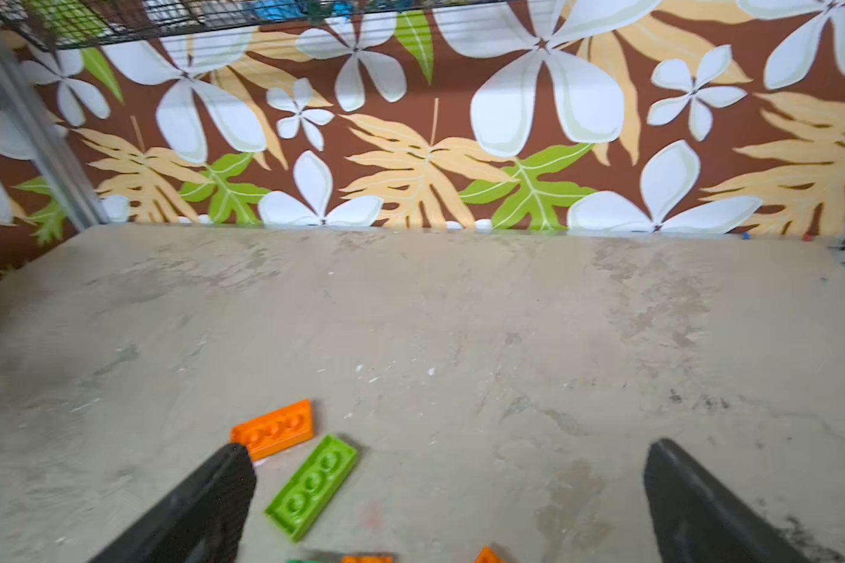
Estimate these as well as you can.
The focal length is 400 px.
- Before grasping the orange brick near (x=282, y=428), should you move the gripper right? Answer yes or no.
- No.
- How far is the orange brick near (x=282, y=428) from where the picture was taken (centimetres)?
- Around 33.4 cm.
